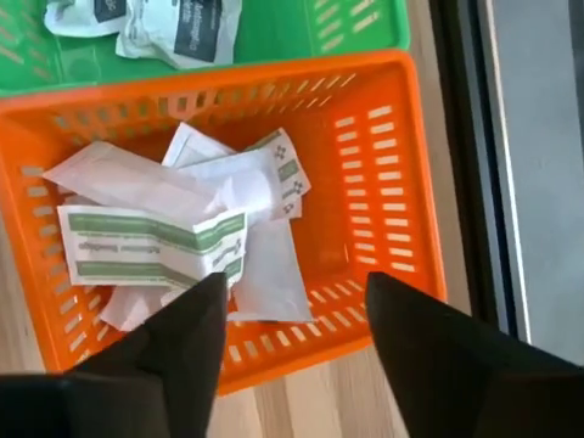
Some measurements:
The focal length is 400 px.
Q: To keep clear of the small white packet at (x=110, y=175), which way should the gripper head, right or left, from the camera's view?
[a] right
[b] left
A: a
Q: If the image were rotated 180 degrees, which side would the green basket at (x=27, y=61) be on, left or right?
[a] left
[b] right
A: b
